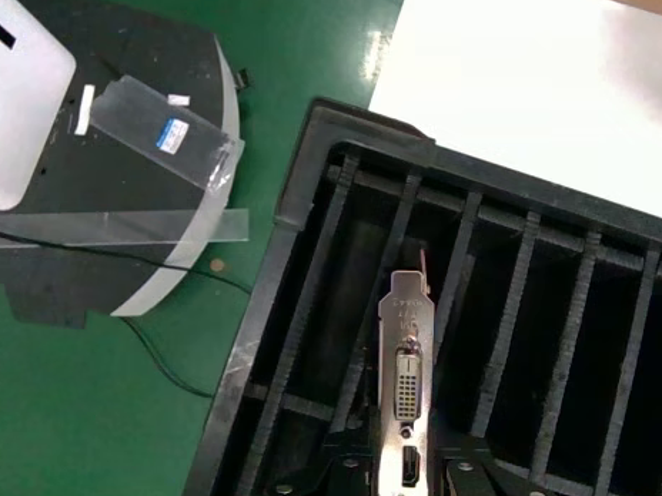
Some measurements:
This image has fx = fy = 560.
Input: Which is farther from the spot the photo was taken from, the spot at (79, 80) or the spot at (571, 134)? Return JSON.
Output: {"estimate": "spot at (79, 80)"}
Input: please estimate depth for the spot at (72, 443)
Answer in cm. Return JSON.
Output: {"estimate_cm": 110.5}
Input: Pick the farther one: the spot at (237, 301) or the spot at (36, 181). Return JSON.
Output: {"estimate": "spot at (237, 301)"}
Input: What distance is the spot at (137, 458) from the camera at, in cm? Return JSON.
Output: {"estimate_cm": 110.2}
